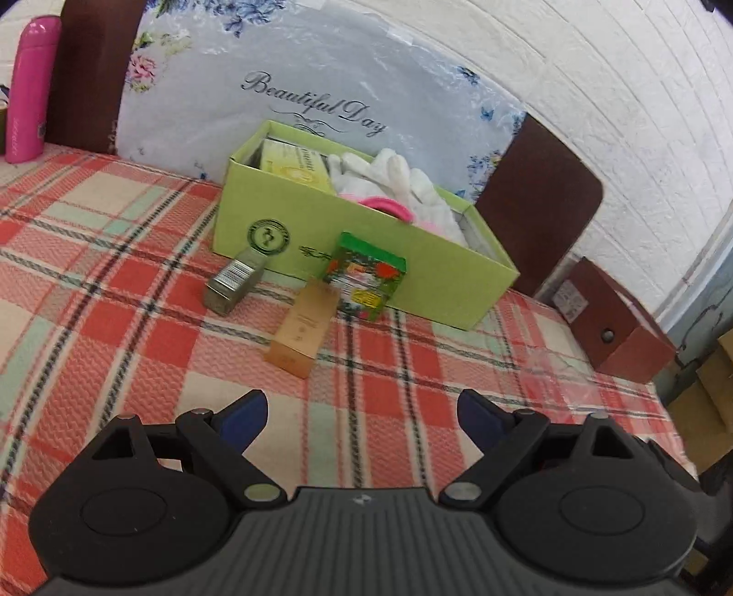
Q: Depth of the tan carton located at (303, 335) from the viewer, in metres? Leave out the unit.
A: 0.224
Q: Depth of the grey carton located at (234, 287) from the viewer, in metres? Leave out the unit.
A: 0.227
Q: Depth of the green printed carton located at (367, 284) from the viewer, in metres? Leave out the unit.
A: 0.278
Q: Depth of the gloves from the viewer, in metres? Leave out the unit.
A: 0.319
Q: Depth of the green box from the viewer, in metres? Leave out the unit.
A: 0.261
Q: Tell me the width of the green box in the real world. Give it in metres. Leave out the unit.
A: 0.060
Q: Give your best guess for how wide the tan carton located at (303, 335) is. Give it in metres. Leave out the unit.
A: 0.031
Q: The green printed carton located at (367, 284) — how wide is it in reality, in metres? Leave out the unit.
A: 0.060
